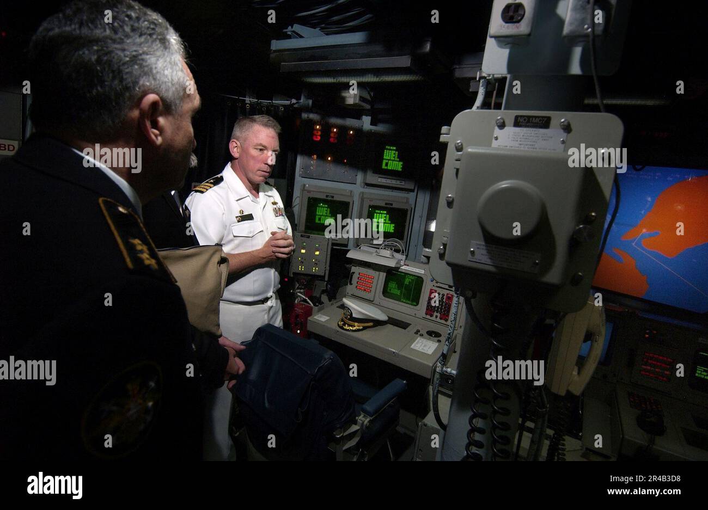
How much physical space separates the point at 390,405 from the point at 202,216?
1.75 m

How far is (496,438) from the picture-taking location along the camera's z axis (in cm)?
93

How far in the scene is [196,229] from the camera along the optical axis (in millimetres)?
2227

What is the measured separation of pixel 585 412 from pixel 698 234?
1.66 metres

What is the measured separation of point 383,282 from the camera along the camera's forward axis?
306 centimetres

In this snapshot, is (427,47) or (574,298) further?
(427,47)

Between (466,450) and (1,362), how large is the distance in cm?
115

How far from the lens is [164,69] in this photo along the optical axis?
0.85m

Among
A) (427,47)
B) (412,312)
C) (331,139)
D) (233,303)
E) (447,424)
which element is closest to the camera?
(447,424)

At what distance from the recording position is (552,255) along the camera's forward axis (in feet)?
2.55

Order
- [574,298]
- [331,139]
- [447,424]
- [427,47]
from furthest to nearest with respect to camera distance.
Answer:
[331,139], [427,47], [447,424], [574,298]

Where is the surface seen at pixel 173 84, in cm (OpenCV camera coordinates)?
(-49, -46, 89)

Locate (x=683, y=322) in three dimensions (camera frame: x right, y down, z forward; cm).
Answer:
(243, 50, 242)

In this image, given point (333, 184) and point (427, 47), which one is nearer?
point (427, 47)

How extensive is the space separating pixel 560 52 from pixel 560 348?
903 mm

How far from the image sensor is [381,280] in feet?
10.1

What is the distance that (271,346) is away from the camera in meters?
1.62

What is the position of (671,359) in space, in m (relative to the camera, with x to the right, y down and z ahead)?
(1.77, 0.58, 1.83)

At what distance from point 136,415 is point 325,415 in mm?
1030

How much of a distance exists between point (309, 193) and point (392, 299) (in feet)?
4.85

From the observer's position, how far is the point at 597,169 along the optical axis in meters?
0.77

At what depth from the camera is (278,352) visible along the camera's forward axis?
159 centimetres

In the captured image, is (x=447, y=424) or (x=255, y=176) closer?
(x=447, y=424)
